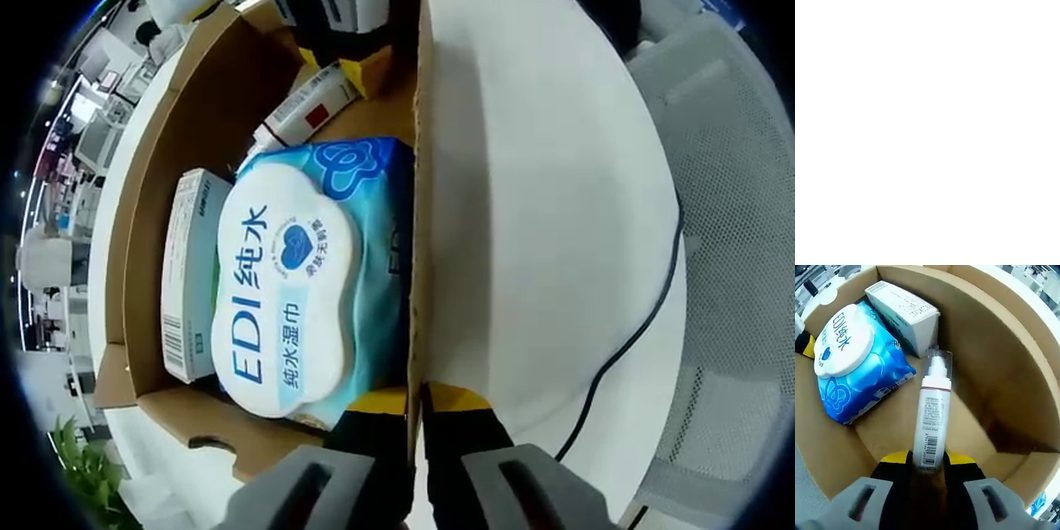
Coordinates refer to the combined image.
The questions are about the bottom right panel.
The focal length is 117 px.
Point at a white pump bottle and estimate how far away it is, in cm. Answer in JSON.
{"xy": [932, 414], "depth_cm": 9.6}
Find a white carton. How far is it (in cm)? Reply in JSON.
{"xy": [904, 311], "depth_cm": 7.0}
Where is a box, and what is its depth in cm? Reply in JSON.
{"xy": [1004, 375], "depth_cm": 6.5}
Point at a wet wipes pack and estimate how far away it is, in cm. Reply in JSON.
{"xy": [857, 356], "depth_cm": 7.1}
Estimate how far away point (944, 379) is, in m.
0.101
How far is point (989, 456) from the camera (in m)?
0.115
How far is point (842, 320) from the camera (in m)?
0.079
